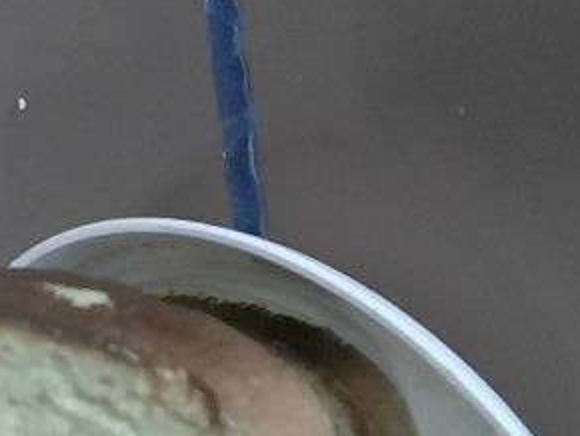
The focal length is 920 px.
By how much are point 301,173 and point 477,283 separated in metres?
0.046

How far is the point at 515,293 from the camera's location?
0.197 m

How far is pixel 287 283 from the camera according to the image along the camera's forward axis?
8.04 inches

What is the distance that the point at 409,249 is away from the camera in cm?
20.7

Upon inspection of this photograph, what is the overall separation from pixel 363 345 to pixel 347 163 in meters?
0.040

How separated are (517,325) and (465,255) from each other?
0.057 ft

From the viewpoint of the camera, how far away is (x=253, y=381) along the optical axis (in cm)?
13.0

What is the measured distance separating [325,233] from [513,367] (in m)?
0.049

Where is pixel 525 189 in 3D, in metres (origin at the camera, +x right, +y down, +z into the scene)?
(0.046, -0.006, 0.191)

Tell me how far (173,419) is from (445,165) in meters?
0.096

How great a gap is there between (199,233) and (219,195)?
31 millimetres

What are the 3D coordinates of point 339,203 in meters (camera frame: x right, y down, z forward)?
(0.011, -0.003, 0.213)

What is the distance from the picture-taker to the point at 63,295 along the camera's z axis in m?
0.135

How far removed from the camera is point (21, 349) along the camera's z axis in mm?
130

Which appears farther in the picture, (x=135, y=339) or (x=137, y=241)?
(x=137, y=241)

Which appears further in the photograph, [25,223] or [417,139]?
[25,223]

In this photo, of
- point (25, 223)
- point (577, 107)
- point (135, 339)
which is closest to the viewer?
point (135, 339)

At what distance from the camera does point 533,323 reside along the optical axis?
0.646 ft

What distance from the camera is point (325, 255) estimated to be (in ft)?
0.717

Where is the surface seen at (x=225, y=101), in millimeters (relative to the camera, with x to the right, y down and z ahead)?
(-16, -28, 222)

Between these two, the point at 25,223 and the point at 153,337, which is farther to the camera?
the point at 25,223

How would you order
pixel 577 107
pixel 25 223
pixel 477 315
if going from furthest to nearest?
1. pixel 25 223
2. pixel 477 315
3. pixel 577 107

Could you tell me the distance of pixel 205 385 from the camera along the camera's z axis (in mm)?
125
